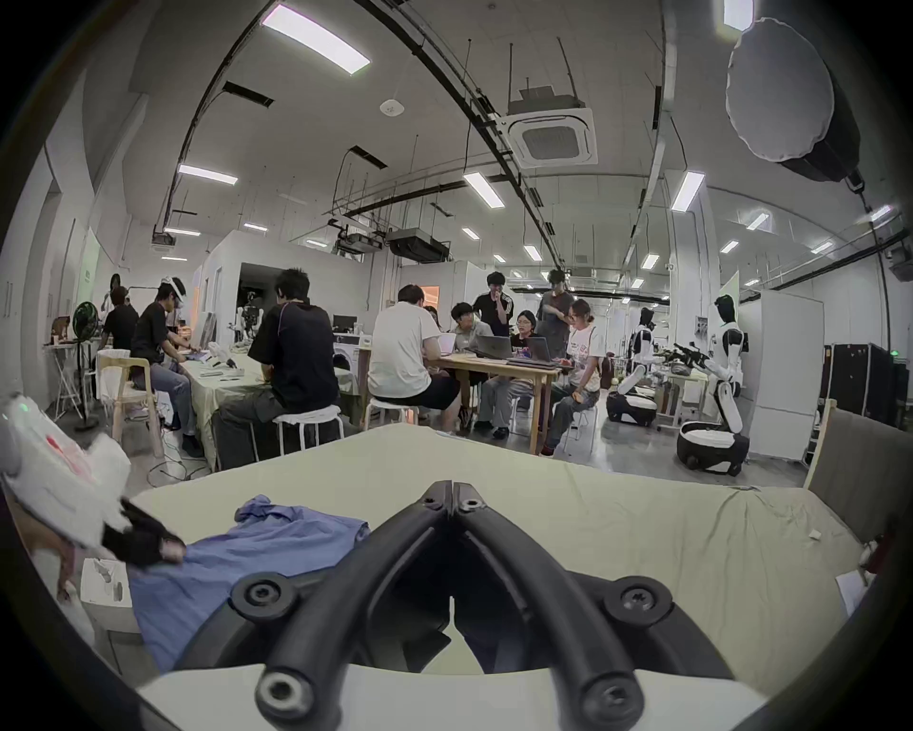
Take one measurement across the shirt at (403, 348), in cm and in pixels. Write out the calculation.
Physical size ≈ 58.9 cm
Endpoints: (394, 397), (412, 304)
Size in the image = √((412 − 394)² + (397 − 304)²) = 95 px
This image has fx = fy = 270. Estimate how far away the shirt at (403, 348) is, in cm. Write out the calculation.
Depth = focal length × physical size ÷ size in the image = 270 × 58.9 ÷ 95 = 167.4 cm
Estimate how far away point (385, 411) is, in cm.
178.2
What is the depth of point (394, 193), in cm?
625.8
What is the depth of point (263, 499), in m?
0.468
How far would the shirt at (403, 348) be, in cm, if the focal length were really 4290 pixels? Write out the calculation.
Depth = focal length × physical size ÷ size in the image = 4290 × 58.9 ÷ 95 = 2659.8 cm
